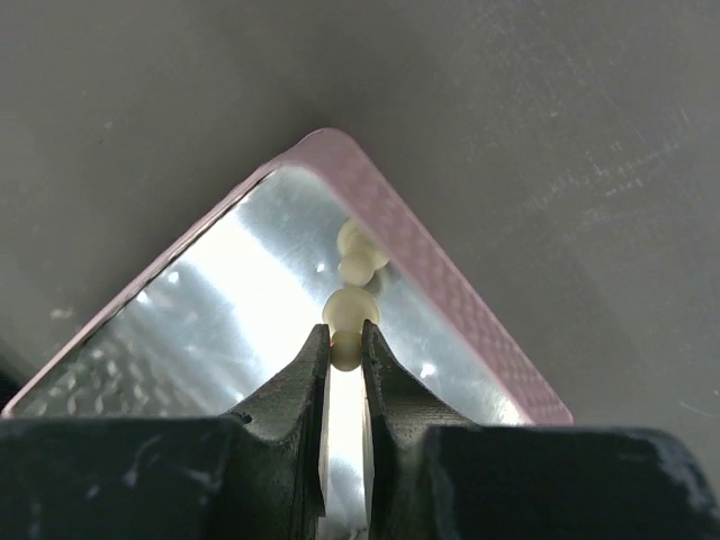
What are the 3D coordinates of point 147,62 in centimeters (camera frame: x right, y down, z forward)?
(-7.6, -7.5, 15.6)

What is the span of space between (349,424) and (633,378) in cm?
12.5

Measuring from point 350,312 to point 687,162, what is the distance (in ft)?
0.403

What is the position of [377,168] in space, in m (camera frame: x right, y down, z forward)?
(0.006, -0.038, 0.159)

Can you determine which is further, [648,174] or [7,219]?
[7,219]

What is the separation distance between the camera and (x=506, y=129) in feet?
0.486

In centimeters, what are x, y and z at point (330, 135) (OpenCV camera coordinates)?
(-1.0, -4.8, 15.3)

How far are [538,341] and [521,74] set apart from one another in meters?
0.102

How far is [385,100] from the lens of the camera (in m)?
0.150

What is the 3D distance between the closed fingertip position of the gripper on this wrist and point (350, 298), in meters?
0.012

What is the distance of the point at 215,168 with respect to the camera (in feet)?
0.552

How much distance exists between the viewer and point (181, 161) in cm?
16.9

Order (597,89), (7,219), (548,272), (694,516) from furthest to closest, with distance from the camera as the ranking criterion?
1. (7,219)
2. (548,272)
3. (597,89)
4. (694,516)

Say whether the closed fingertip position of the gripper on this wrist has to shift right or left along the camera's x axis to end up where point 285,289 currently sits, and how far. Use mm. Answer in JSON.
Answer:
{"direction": "left", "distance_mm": 27}

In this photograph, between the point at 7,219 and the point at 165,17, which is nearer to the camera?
the point at 165,17

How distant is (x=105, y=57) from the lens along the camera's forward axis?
157mm

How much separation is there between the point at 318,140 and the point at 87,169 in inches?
4.00

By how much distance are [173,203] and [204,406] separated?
0.102 m

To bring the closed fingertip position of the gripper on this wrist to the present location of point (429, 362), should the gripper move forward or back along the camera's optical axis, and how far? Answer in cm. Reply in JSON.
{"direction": "forward", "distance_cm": 3.9}

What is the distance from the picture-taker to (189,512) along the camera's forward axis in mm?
31

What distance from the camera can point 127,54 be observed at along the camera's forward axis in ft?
0.511

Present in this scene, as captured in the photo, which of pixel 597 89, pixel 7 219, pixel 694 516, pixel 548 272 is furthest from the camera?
pixel 7 219

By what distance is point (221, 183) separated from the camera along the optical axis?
17.1 centimetres

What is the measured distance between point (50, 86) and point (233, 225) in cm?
8.5

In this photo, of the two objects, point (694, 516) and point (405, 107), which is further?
point (405, 107)

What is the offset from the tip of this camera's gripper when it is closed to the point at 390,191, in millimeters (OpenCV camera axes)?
(15, -49, 6)

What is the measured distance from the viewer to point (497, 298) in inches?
6.87
